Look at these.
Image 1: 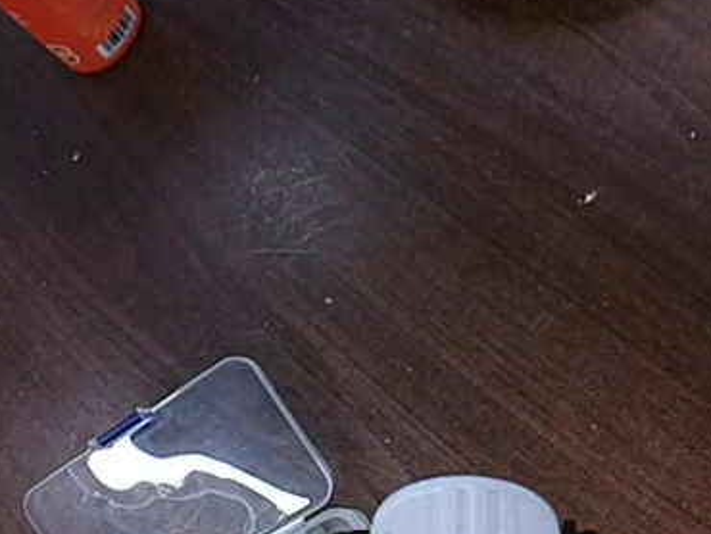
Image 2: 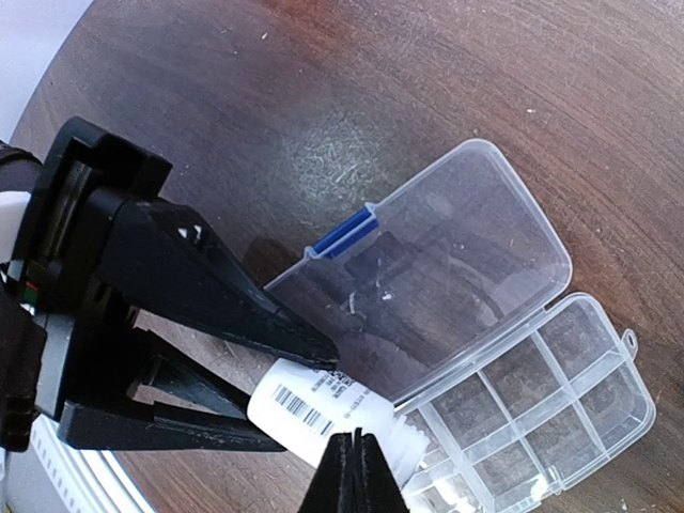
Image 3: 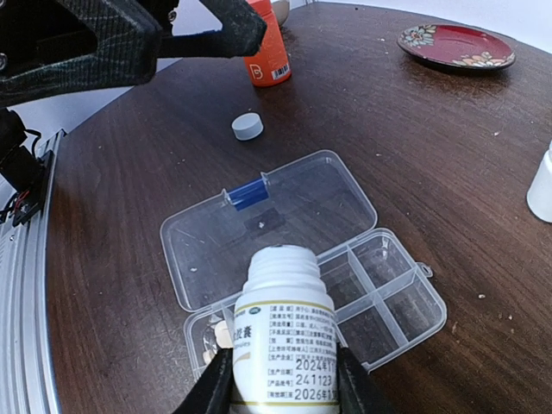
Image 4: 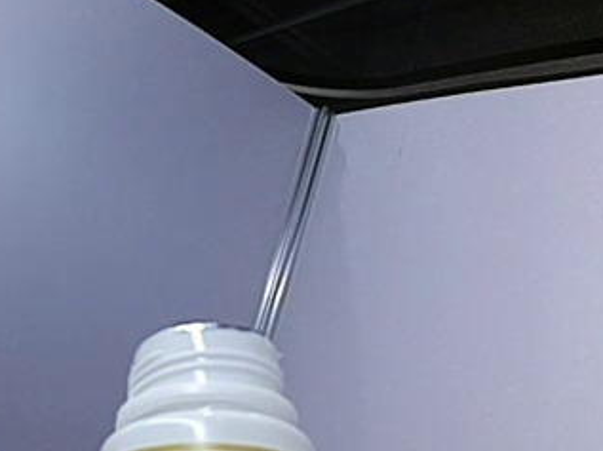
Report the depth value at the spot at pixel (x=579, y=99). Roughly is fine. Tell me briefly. The spot at pixel (x=579, y=99) sits 837 mm from the camera.
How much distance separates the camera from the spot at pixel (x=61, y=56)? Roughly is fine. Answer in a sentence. The spot at pixel (x=61, y=56) lies at roughly 841 mm from the camera.
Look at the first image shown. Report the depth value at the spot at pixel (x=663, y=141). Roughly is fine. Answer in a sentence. Looking through the camera, the spot at pixel (x=663, y=141) is about 244 mm away.
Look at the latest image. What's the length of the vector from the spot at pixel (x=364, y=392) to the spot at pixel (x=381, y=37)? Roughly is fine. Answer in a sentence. The vector from the spot at pixel (x=364, y=392) to the spot at pixel (x=381, y=37) has a length of 3044 mm.
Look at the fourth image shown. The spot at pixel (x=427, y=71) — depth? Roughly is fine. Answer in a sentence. The distance from the camera to the spot at pixel (x=427, y=71) is 3317 mm.
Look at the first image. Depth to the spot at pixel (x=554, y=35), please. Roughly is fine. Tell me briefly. The depth of the spot at pixel (x=554, y=35) is 267 mm.
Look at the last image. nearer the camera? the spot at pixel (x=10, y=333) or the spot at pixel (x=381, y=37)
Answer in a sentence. Out of the spot at pixel (x=10, y=333) and the spot at pixel (x=381, y=37), closest to the camera is the spot at pixel (x=10, y=333).
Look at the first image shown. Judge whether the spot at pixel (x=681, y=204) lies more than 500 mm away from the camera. No
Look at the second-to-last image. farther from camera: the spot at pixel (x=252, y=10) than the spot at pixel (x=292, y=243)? No
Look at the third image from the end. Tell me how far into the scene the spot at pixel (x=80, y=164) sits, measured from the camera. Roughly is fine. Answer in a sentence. From where the picture was taken, the spot at pixel (x=80, y=164) is about 74 mm away.
